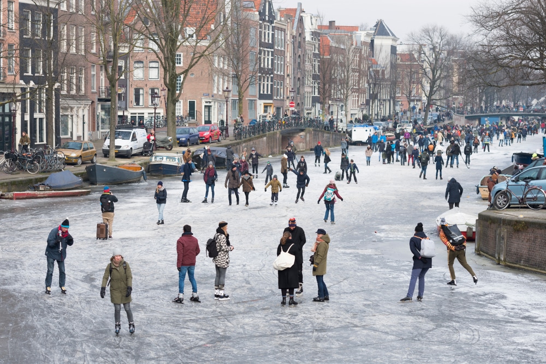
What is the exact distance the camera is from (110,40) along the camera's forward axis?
66375 millimetres

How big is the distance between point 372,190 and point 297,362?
24.8m

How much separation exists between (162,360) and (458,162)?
41.8 metres

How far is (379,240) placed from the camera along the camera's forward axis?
74.5 ft

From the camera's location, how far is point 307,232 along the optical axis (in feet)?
78.1

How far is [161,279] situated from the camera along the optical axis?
17.2 metres

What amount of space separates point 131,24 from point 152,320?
3938 cm

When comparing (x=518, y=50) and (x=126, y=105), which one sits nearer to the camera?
(x=518, y=50)

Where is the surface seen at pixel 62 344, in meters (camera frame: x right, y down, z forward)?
(-3.13, 2.42, 12.52)

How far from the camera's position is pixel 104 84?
2499 inches

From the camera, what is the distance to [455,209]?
24812 mm

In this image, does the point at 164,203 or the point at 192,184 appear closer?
the point at 164,203

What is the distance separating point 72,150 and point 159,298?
88.4ft

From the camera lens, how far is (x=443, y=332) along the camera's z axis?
13.4 metres

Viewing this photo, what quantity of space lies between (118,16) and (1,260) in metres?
26.4

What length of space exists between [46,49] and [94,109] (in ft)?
59.8

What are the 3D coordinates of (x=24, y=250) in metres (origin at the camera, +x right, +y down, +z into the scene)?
(-5.98, 1.64, 20.22)

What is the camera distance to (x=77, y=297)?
1550cm

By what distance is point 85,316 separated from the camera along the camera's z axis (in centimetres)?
1417

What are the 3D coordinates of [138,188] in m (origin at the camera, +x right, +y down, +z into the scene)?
(-5.77, 0.26, 36.25)

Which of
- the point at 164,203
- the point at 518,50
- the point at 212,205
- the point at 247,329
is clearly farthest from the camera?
the point at 518,50

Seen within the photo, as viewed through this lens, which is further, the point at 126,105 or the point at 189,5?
the point at 126,105

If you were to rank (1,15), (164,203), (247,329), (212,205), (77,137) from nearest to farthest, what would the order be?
(247,329), (164,203), (212,205), (1,15), (77,137)
